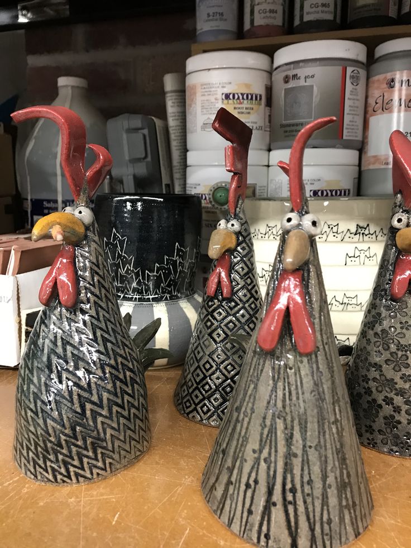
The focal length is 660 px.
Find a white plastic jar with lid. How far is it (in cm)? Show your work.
Location: (319, 93)
Endpoints: (309, 145), (333, 40)
Span in the image = sqrt((333 - 309)**2 + (145 - 40)**2) = 108 px
Actual span ~ 10.8 cm
Depth = focal length * actual span / span in the image = 660 * 10.8 / 108 = 66.0 cm
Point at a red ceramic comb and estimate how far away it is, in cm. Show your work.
Location: (234, 152)
Endpoints: (230, 112), (234, 213)
Span in the image = sqrt((234 - 230)**2 + (213 - 112)**2) = 101 px
Actual span ~ 7.8 cm
Depth = focal length * actual span / span in the image = 660 * 7.8 / 101 = 51.0 cm
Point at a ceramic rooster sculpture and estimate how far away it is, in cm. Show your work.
Location: (79, 343)
Endpoints: (67, 109), (81, 480)
Span in the image = sqrt((81 - 67)**2 + (480 - 109)**2) = 371 px
Actual span ~ 26.2 cm
Depth = focal length * actual span / span in the image = 660 * 26.2 / 371 = 46.6 cm
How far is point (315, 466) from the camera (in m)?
0.422
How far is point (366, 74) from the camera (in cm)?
68.0
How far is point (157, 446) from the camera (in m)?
0.514
